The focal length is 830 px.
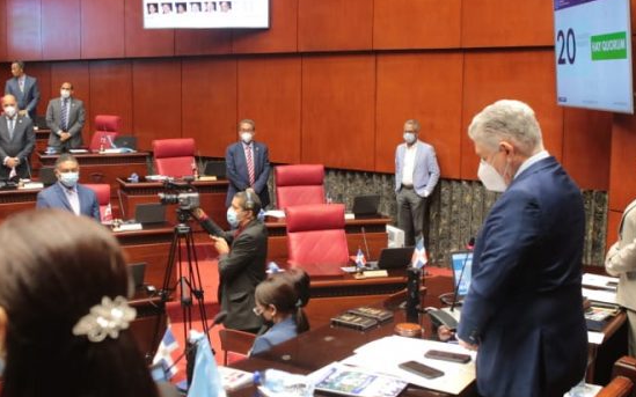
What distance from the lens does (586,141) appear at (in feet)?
24.1

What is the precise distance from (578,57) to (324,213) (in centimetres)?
246

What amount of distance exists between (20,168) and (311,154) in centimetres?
319

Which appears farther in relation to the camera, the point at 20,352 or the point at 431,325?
the point at 431,325

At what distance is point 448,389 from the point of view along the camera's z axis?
9.05 ft

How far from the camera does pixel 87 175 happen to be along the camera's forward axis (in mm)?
9583

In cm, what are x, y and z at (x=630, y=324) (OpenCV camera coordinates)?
(141, 57, 391)

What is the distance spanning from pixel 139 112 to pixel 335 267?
6.38m

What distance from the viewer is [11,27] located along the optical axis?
1291 cm

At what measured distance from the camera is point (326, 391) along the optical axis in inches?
106

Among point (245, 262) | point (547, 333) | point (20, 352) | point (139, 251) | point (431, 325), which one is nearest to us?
point (20, 352)

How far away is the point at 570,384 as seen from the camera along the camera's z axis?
8.74 ft

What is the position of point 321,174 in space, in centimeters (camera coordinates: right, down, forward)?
(3, -24, 834)

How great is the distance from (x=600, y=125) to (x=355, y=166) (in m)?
2.69

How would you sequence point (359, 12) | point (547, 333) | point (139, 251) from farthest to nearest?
point (359, 12) > point (139, 251) > point (547, 333)

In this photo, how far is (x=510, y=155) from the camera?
2.69 metres

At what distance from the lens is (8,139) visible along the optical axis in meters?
8.62

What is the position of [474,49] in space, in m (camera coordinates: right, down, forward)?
(1.47, -1.42, 8.03)

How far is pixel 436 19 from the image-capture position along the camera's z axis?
27.0ft

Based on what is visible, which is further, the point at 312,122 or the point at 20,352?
the point at 312,122

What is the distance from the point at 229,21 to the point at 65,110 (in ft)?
8.07

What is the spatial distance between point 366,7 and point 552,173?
6.43m
